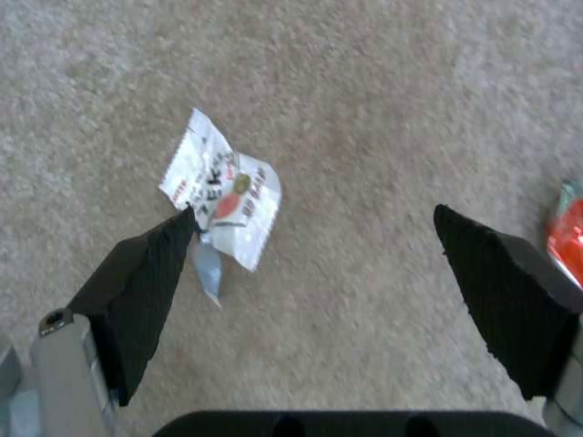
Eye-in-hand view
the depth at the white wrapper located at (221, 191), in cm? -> 18.0
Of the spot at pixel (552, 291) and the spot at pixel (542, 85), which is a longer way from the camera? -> spot at pixel (542, 85)
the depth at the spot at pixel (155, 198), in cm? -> 18.0
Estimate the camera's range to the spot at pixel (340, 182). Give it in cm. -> 18.4
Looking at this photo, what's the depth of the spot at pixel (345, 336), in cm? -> 18.3
